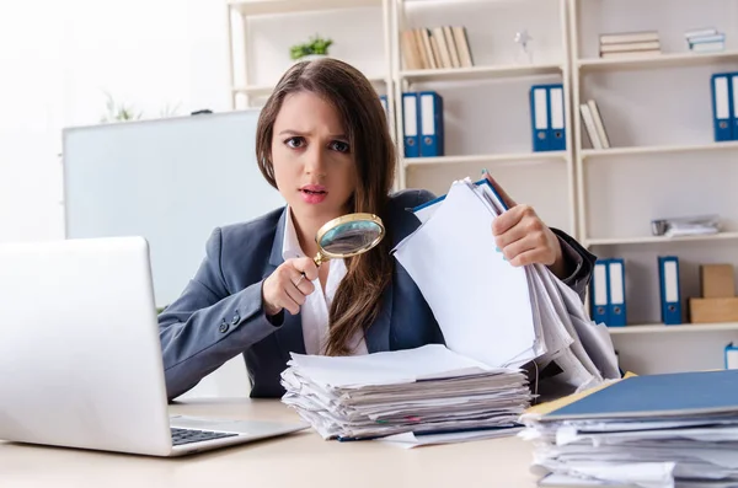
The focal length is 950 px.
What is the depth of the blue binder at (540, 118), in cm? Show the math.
Opposite edges: (538, 85), (541, 151)
Real span ≈ 30.2 cm
Span in the image = sqrt((541 - 538)^2 + (151 - 85)^2) = 66 px
Depth = focal length * real span / span in the image = 950 * 30.2 / 66 = 434.7 cm
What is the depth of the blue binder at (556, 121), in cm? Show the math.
Opposite edges: (556, 84), (559, 150)
Real span ≈ 30.5 cm
Span in the image = sqrt((559 - 556)^2 + (150 - 84)^2) = 66 px
Depth = focal length * real span / span in the image = 950 * 30.5 / 66 = 439.0 cm
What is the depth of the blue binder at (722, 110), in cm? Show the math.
Opposite edges: (724, 72), (724, 141)
Real span ≈ 31.1 cm
Span in the image = 141 - 72 = 69 px
Depth = focal length * real span / span in the image = 950 * 31.1 / 69 = 428.2 cm
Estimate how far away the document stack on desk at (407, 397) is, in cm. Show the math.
Opposite edges: (282, 400), (527, 383)
Real span ≈ 29.0 cm
Span in the image = sqrt((527 - 282)^2 + (400 - 383)^2) = 246 px
Depth = focal length * real span / span in the image = 950 * 29.0 / 246 = 112.0 cm
